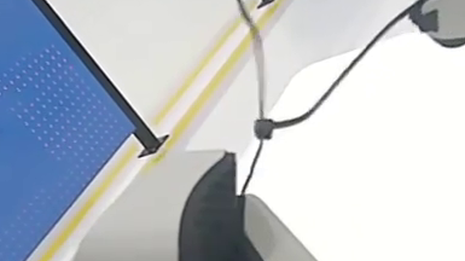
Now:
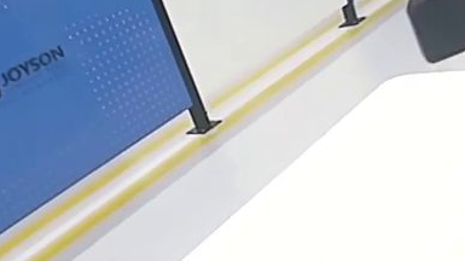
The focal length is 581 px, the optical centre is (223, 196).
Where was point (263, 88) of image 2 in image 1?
[201, 90]
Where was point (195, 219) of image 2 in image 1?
hidden
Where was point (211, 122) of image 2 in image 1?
[159, 139]
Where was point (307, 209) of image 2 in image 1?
hidden
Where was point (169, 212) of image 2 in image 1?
hidden
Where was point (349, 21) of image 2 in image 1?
out of view
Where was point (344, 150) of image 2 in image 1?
[265, 164]
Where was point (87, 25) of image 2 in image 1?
[9, 81]
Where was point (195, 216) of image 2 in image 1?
hidden
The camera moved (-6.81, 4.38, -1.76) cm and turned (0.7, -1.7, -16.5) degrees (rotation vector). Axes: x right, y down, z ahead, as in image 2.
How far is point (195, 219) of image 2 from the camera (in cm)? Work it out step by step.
Same point in image 1: hidden, so can't triangulate
Estimated depth ≈ 200.3 cm
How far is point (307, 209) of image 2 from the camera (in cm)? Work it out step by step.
Same point in image 1: hidden, so can't triangulate
Estimated depth ≈ 60.3 cm
